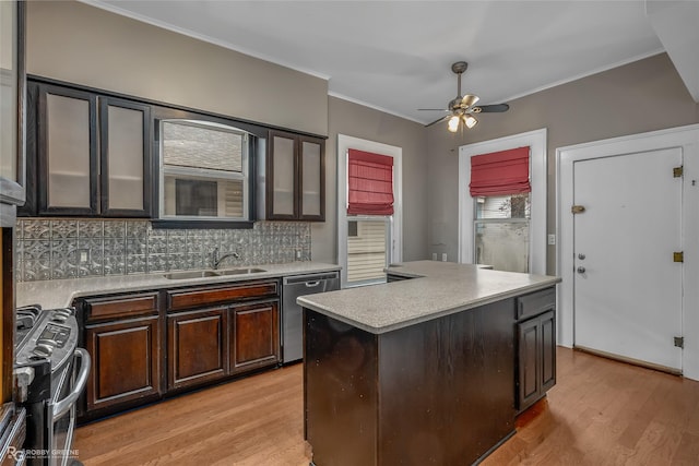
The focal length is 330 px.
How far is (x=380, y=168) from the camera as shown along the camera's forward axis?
4488 mm

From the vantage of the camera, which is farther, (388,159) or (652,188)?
(388,159)

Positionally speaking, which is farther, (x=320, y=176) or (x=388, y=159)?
(x=388, y=159)

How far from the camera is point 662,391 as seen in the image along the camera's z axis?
265 cm

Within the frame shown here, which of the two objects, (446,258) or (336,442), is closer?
(336,442)

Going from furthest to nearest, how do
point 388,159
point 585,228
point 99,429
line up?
point 388,159 > point 585,228 > point 99,429

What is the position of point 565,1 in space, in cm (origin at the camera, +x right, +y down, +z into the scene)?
(158, -170, 239)

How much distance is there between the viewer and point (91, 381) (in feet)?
7.01

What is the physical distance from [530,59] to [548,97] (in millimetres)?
773

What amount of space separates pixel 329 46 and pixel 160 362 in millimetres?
3055

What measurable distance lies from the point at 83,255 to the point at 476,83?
13.7ft

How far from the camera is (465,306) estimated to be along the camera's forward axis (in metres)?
1.66

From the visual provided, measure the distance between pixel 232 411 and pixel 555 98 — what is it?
4.49 m

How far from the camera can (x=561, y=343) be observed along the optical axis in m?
3.65

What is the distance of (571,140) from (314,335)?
3589 millimetres

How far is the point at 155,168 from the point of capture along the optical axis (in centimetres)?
267

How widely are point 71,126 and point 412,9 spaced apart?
2615 mm

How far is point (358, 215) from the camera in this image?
432 cm

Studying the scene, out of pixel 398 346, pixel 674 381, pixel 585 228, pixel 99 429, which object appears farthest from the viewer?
pixel 585 228

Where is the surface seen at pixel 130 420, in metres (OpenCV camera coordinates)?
(-1.50, 1.29, 2.23)

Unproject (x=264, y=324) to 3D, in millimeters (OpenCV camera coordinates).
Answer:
(-754, 818, 2900)

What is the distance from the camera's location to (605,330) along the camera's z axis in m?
3.35

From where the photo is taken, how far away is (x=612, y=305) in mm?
3312
